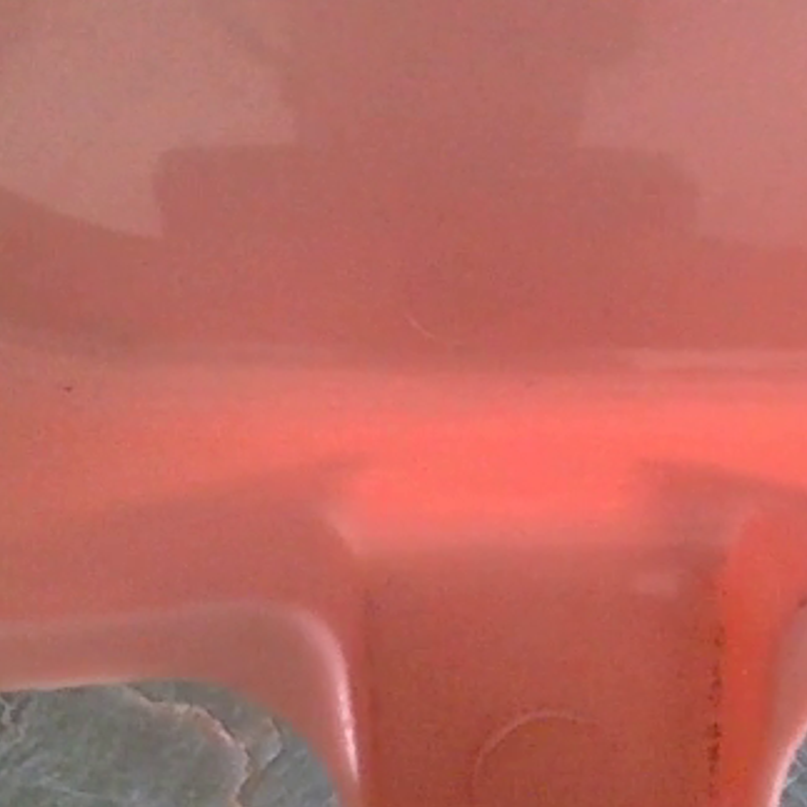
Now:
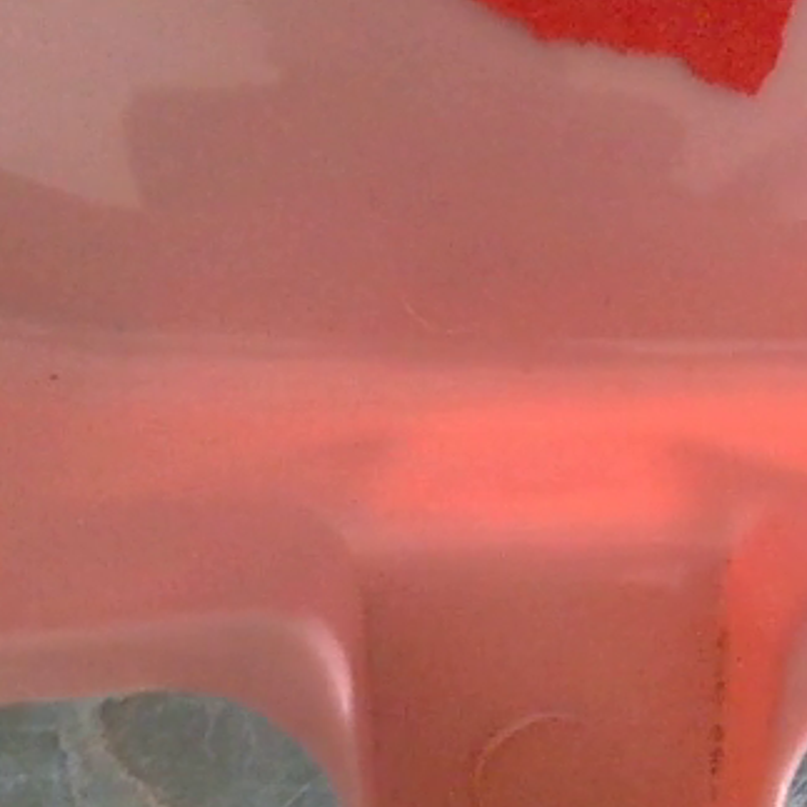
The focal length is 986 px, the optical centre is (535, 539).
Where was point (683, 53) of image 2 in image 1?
out of view
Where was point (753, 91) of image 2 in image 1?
out of view
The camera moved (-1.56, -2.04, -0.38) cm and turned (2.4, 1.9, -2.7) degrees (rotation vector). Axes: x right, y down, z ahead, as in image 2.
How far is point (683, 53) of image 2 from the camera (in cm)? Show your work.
Match in image 1: out of view, so can't triangulate
Depth by eye ≈ 7.1 cm
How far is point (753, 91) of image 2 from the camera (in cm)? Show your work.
Match in image 1: out of view, so can't triangulate
Depth by eye ≈ 7.3 cm
